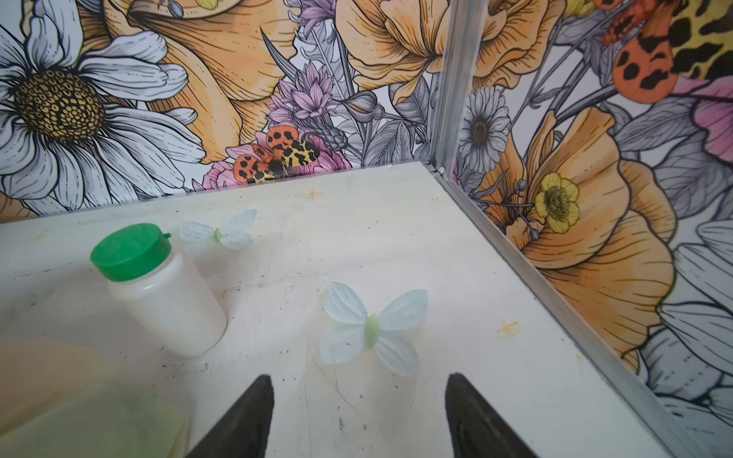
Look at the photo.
Out of the green-capped bottle at pixel (166,302) and the point at (196,219), which is closer in? -> The green-capped bottle at pixel (166,302).
farther from camera: the point at (263,236) than the point at (294,309)? -> Yes.
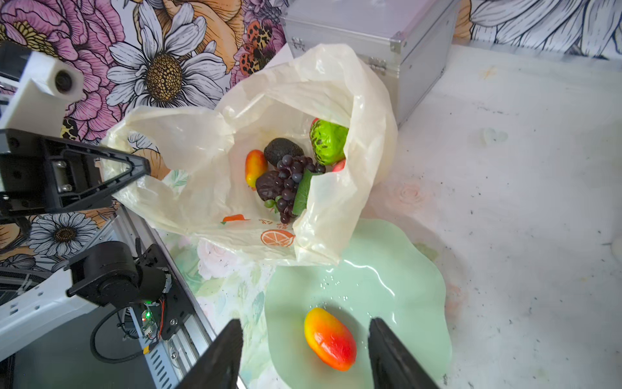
Out of the plastic bag at pixel (208,141) and the bumpy green ball at pixel (328,141), which is closer in? -> The plastic bag.
farther from camera: the pale green dish at pixel (397,279) than the point at (200,298)? -> No.
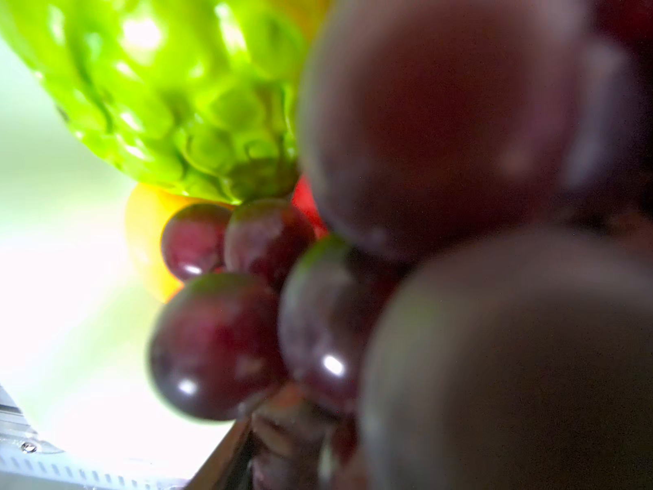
Out of the point at (232,457) and the point at (38,271), which is closer in? -> The point at (232,457).
farther from camera: the point at (156,230) than the bumpy lime-green ball at pixel (173,107)? -> Yes.
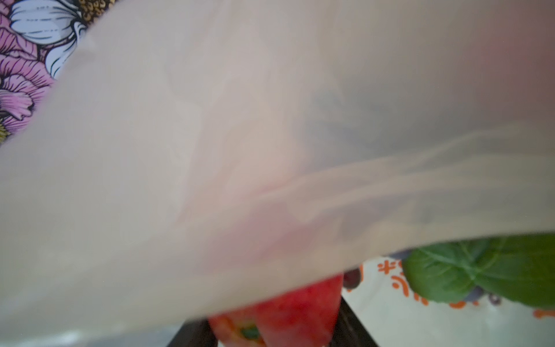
Out of the red speckled fruit at pixel (288,309) and the point at (206,304), which is closer in? -> The red speckled fruit at pixel (288,309).
farther from camera: the point at (289,308) than the point at (90,42)? -> No.
